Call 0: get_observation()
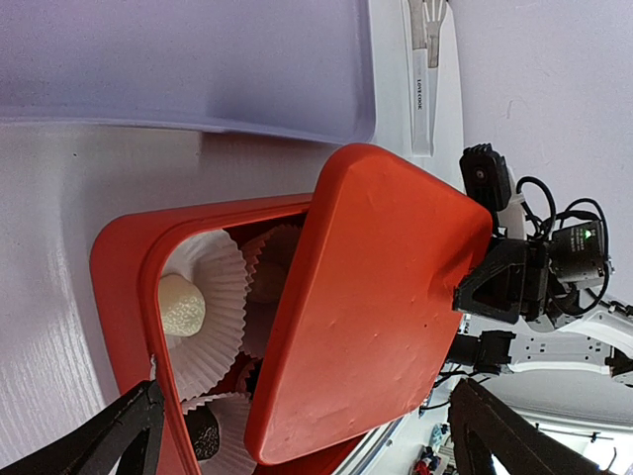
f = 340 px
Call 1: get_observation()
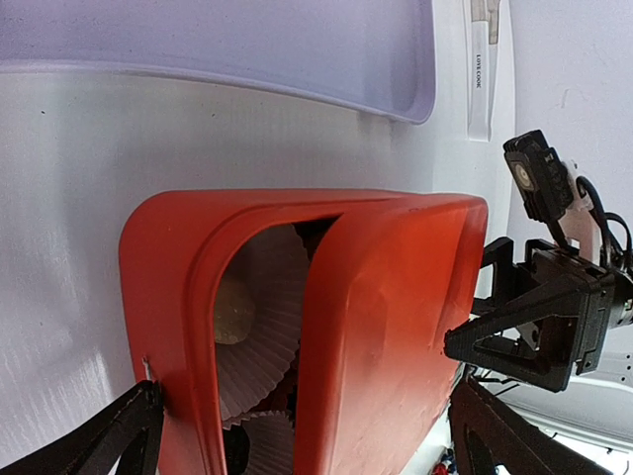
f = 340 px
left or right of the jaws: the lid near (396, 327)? right
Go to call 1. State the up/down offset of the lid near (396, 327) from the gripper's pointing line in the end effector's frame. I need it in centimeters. up 0.9
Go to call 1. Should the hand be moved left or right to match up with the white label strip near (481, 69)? right
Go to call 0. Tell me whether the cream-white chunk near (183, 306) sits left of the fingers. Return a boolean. true
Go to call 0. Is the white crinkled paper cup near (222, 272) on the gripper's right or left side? left
